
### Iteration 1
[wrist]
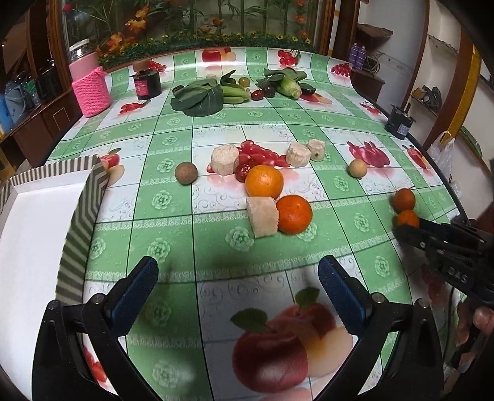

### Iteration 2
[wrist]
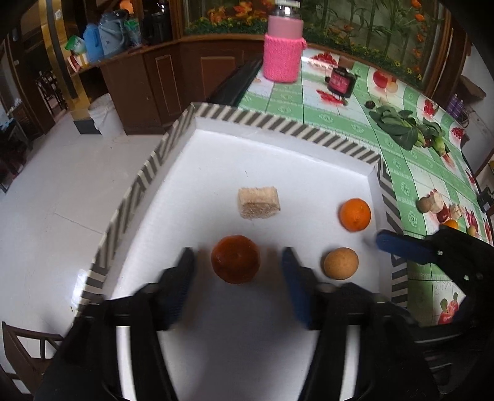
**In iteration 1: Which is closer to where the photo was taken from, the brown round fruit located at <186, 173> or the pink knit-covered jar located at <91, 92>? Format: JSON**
{"answer": "brown round fruit"}

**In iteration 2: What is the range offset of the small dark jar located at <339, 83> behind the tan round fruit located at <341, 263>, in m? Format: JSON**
{"answer_m": 0.176}

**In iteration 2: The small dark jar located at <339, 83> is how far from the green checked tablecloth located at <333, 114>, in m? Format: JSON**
{"answer_m": 0.111}

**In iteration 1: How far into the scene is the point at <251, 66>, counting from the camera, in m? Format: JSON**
{"answer_m": 0.417}

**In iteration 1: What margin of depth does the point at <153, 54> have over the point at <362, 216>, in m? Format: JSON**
{"answer_m": 0.644}

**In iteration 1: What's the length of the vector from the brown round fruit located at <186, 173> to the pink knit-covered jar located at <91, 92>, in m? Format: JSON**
{"answer_m": 0.342}

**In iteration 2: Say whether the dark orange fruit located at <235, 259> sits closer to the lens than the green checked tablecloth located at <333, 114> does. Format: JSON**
{"answer": true}

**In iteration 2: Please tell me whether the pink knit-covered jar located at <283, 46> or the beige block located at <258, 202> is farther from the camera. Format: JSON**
{"answer": "pink knit-covered jar"}

